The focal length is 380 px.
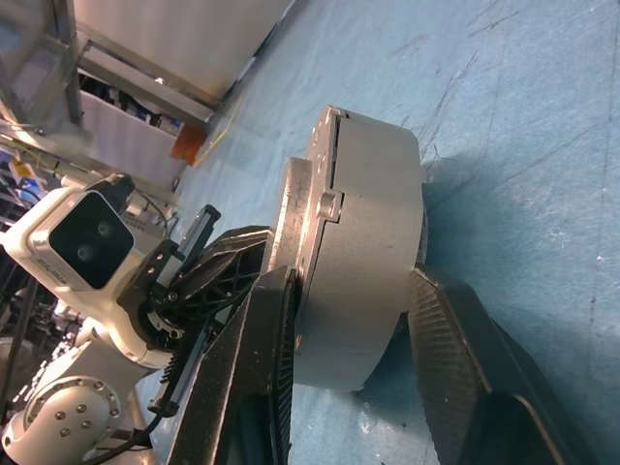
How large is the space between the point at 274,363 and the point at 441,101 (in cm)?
15.0

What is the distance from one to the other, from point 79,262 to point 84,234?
0.044 feet

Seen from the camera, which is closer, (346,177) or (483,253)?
(346,177)

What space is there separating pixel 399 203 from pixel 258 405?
0.197ft

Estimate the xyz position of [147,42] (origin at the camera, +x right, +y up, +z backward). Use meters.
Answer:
(-0.362, 0.436, -0.871)

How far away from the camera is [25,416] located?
244mm

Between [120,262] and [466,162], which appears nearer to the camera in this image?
[466,162]

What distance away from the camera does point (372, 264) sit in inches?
3.71

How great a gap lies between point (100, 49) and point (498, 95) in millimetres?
1039

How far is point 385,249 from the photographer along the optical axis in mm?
95

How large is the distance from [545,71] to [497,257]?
6.6 cm

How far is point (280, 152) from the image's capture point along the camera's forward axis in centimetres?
36.7

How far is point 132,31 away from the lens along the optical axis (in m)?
0.852

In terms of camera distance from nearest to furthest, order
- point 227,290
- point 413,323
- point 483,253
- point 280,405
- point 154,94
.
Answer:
point 280,405 < point 413,323 < point 483,253 < point 227,290 < point 154,94

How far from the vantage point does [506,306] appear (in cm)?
10.6

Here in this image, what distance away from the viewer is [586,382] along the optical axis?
3.25 inches

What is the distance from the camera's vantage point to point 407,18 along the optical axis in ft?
0.768

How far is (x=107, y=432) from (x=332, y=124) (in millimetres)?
261

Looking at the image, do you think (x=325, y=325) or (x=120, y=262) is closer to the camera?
(x=325, y=325)

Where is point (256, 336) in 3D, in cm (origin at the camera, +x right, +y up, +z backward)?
(-0.9, -1.9, -7.0)

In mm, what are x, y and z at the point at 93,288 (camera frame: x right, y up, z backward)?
(-106, -28, -191)

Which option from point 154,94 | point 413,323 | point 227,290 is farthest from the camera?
point 154,94

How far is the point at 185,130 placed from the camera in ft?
3.470
